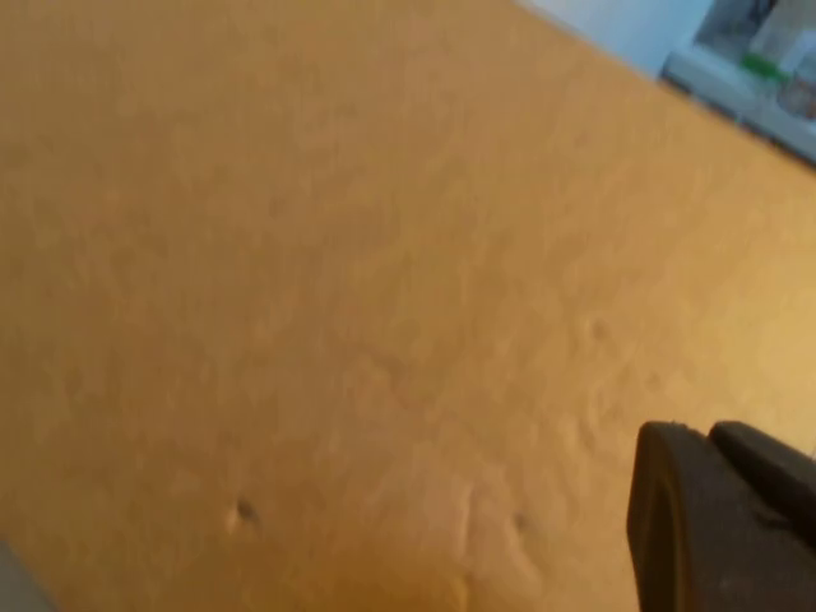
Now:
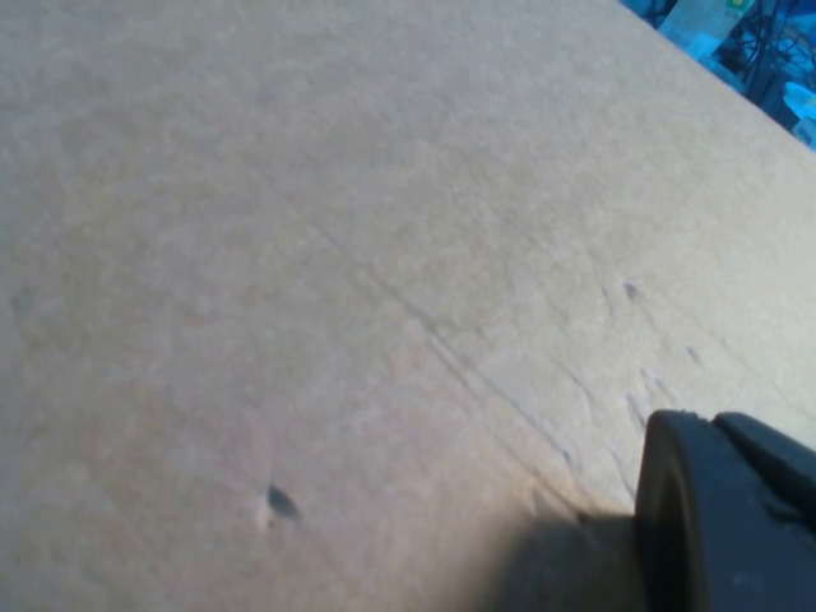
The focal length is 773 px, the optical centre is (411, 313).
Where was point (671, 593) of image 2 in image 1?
on the gripper
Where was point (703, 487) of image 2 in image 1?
on the gripper
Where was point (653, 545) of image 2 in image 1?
on the gripper
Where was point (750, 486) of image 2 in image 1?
on the gripper
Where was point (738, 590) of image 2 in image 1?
on the gripper
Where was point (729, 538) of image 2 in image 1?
on the gripper
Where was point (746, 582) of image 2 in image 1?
on the gripper
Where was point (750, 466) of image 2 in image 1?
on the gripper
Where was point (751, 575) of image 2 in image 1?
on the gripper
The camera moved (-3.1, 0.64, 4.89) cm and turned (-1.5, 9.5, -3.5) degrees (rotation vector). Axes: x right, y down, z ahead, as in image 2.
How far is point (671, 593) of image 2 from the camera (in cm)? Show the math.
In image 1: it moves with the camera, so can't triangulate
Depth by eye ≈ 10.0 cm
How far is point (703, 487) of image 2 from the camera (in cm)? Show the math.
In image 1: it moves with the camera, so can't triangulate
Depth by eye ≈ 9.2 cm
